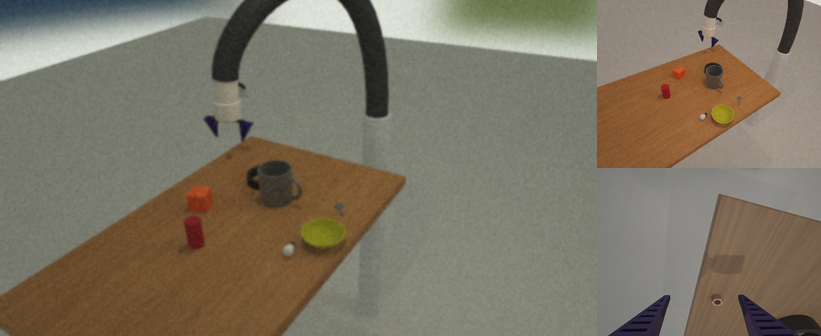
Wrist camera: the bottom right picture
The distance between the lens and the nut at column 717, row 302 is 7 inches.
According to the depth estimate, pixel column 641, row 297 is 55 inches from the camera.
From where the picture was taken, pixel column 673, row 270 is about 48 inches away.
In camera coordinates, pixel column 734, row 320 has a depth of 8 inches.
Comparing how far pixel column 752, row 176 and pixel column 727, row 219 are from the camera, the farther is pixel column 752, row 176.
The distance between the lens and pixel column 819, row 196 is 35 inches.
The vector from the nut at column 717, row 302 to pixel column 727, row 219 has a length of 5 inches.
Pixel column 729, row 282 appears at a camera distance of 6 inches.
